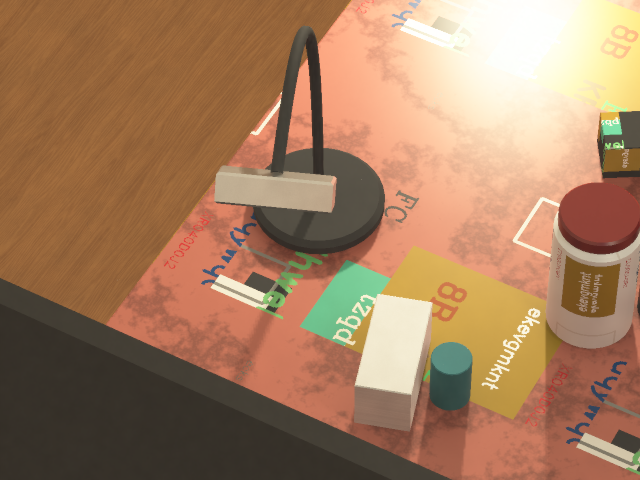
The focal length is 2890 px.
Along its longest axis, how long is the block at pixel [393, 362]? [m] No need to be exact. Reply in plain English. 0.1 m or so.
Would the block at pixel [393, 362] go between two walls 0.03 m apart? Nope
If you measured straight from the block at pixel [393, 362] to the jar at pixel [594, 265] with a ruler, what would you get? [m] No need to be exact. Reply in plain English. Roughly 0.2 m.
